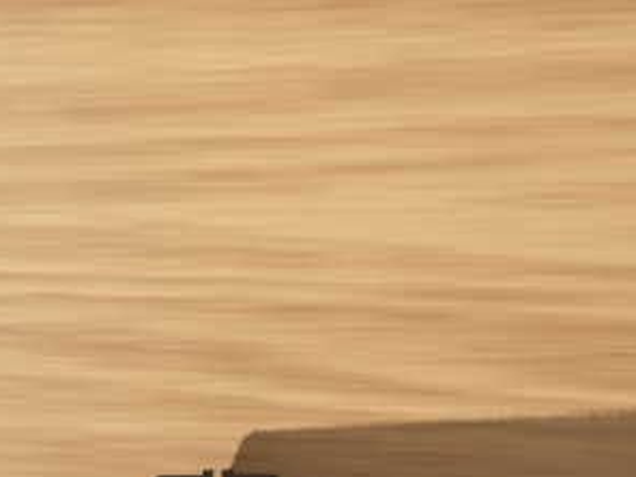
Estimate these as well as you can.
(1) distance camera the surface at (321,338)
Roughly is fine.
Solution: ~11 centimetres
(2) Please tell me the depth of the surface at (1,327) as seen from the camera. Roughly is fine.
Solution: ~12 centimetres
(3) depth from camera for the surface at (203,160)
Roughly is fine.
Solution: ~11 centimetres
(4) What's the z-distance of the surface at (230,1) from the camera? Roughly is fine.
Solution: ~11 centimetres
(5) I want to know how far the surface at (114,41) is from the camera. Roughly is fine.
Solution: ~11 centimetres
(6) Estimate the distance between the camera and the surface at (95,117). Roughly is fine.
Solution: ~11 centimetres
(7) Depth estimate for the surface at (59,168), please. Roughly is fine.
Solution: ~11 centimetres
